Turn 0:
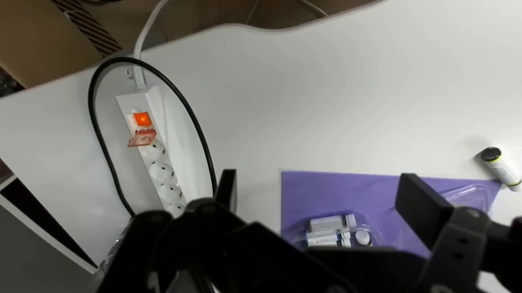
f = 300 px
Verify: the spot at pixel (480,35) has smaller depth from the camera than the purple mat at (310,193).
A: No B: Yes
B

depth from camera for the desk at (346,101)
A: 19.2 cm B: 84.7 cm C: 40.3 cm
C

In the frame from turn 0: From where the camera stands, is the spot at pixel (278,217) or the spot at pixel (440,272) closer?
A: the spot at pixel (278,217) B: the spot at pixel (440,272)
B

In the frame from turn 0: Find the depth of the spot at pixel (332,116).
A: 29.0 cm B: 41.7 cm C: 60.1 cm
B

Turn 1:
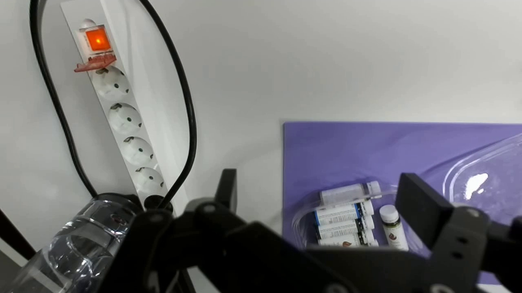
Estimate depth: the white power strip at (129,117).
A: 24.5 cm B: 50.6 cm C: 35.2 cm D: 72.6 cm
C

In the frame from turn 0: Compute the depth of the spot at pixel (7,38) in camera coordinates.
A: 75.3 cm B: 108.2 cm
A

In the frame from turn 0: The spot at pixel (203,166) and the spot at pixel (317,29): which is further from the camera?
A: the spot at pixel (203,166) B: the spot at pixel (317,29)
A

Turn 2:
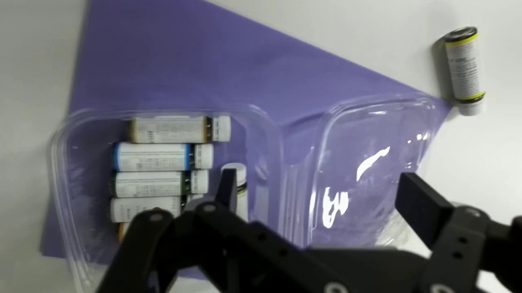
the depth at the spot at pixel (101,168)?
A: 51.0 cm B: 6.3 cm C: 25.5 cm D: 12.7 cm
C

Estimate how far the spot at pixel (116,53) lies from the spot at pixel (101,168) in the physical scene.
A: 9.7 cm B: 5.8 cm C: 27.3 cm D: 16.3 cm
A

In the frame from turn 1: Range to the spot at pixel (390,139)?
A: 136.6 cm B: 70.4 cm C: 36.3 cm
C

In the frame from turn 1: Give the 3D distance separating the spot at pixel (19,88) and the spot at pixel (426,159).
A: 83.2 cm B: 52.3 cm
B

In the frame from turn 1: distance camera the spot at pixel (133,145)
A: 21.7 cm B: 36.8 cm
B

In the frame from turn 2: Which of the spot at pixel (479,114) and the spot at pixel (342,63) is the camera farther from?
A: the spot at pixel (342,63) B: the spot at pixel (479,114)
B

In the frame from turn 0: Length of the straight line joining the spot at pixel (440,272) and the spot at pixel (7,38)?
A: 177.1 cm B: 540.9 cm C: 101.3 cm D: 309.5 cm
C

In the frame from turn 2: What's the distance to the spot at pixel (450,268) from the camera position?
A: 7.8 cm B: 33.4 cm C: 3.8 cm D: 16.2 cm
A

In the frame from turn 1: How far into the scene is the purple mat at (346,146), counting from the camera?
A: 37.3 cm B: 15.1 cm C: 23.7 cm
A

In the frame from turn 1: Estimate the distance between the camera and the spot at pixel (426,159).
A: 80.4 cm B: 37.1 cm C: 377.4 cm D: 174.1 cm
B

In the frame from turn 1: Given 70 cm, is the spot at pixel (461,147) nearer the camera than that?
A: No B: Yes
B

